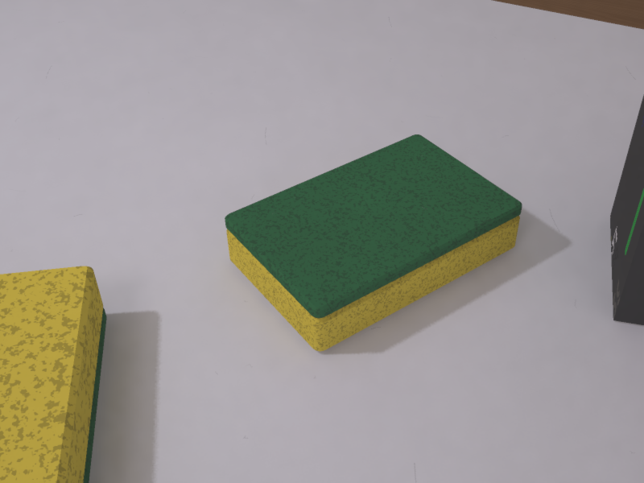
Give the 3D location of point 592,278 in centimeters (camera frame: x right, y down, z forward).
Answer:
(11.7, 1.6, 34.0)

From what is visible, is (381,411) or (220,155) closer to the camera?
(381,411)

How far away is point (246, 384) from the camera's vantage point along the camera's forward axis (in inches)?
11.81

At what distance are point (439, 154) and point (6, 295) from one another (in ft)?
0.650

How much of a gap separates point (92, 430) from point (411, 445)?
11.4 centimetres

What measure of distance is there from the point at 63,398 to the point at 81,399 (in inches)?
0.41

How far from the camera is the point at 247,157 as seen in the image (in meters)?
0.416

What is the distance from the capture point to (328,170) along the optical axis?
40.6 cm

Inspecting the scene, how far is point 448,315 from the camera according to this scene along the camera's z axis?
32.6 cm

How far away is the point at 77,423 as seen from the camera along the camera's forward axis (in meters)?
0.261

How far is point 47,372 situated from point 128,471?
0.144 feet

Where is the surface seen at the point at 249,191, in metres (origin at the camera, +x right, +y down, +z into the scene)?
(-0.036, -0.025, 0.393)

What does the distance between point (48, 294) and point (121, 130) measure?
0.536ft

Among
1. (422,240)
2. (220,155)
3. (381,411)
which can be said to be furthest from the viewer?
(220,155)

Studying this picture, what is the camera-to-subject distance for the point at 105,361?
1.018 feet

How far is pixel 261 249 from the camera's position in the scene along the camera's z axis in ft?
1.051

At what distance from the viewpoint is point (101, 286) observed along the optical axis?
343 mm

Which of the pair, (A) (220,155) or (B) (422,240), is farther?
(A) (220,155)

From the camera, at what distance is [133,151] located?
0.423 meters

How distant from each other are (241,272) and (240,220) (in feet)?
0.081

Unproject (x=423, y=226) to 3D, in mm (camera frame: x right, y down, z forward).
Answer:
(43, -6, 329)

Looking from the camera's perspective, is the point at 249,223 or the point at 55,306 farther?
the point at 249,223

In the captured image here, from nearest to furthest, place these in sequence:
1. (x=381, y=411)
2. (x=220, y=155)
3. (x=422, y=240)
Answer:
1. (x=381, y=411)
2. (x=422, y=240)
3. (x=220, y=155)
